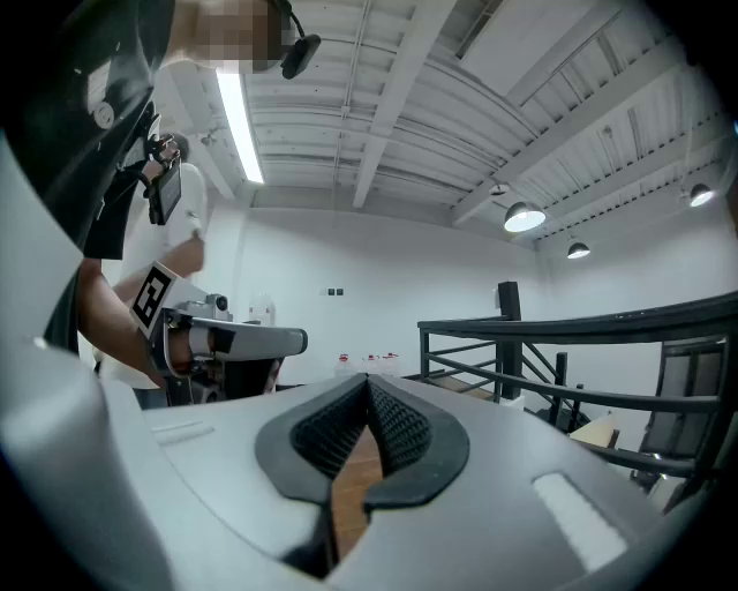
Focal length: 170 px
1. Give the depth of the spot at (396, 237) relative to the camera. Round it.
102 in
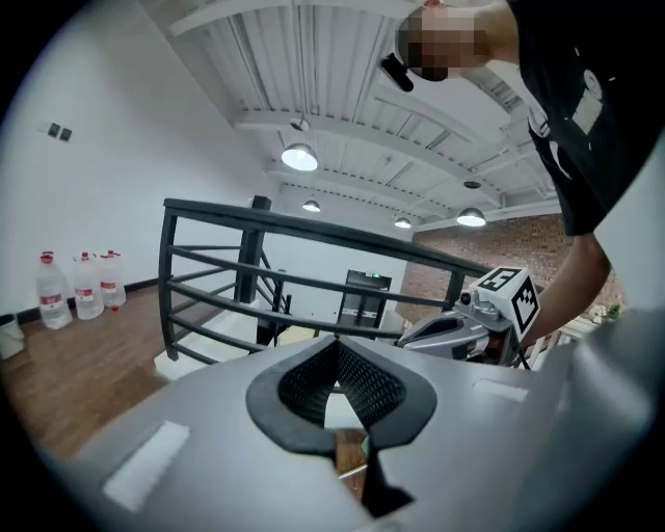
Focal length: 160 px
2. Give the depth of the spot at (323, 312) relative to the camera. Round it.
228 in
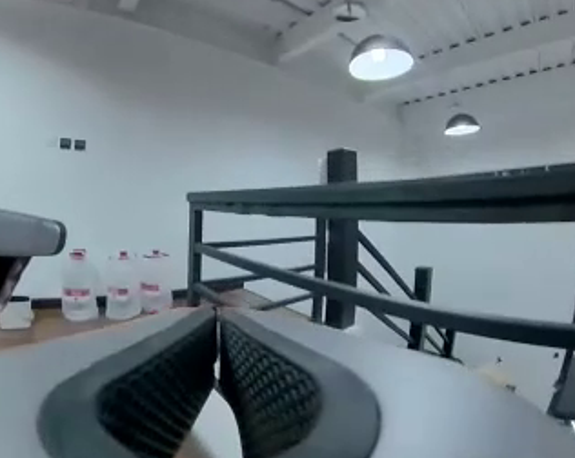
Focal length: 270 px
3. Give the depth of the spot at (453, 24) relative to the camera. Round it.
98 in
